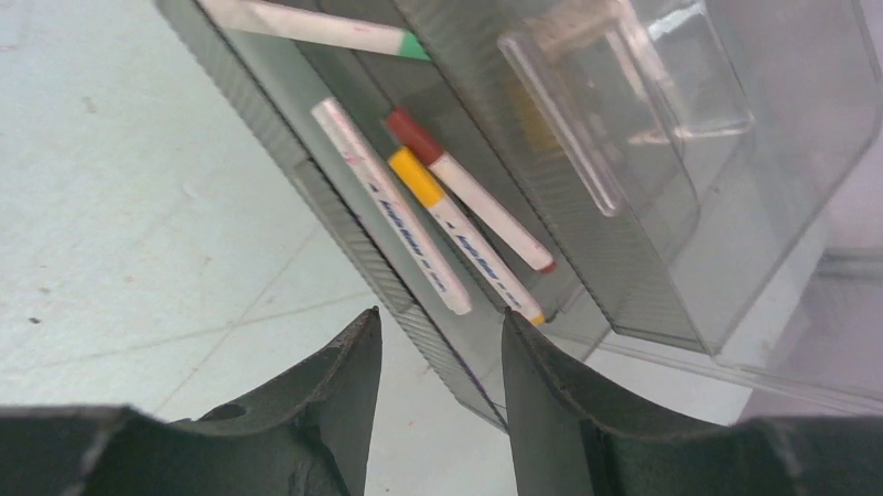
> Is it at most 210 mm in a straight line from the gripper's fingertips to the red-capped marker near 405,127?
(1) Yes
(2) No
1
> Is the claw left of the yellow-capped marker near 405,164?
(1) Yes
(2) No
2
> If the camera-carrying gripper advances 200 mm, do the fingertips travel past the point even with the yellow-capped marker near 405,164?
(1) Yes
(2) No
1
